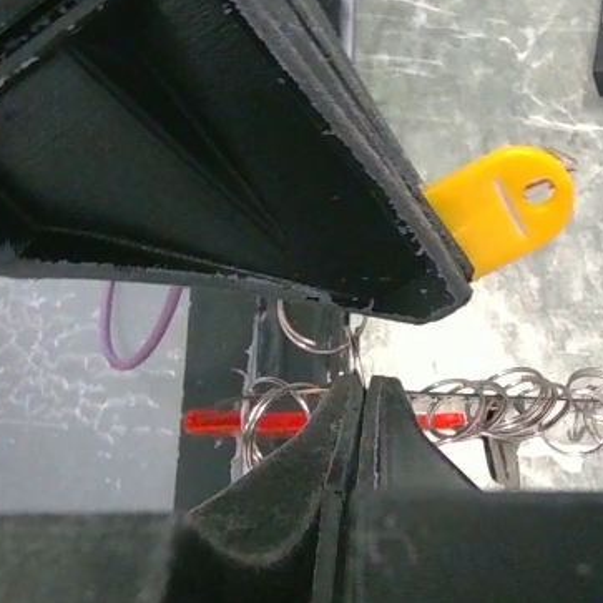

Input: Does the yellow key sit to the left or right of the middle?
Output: right
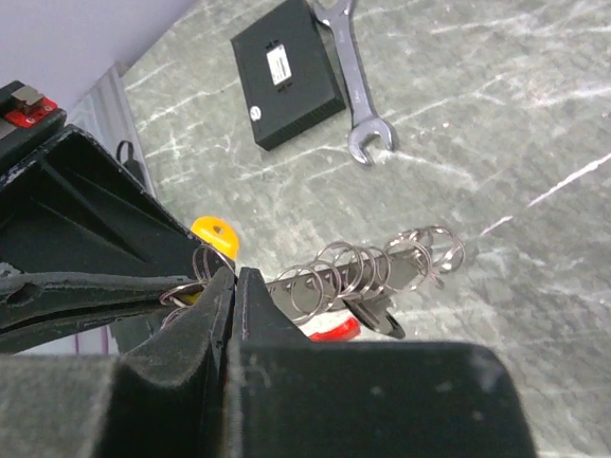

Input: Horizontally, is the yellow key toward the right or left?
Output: left
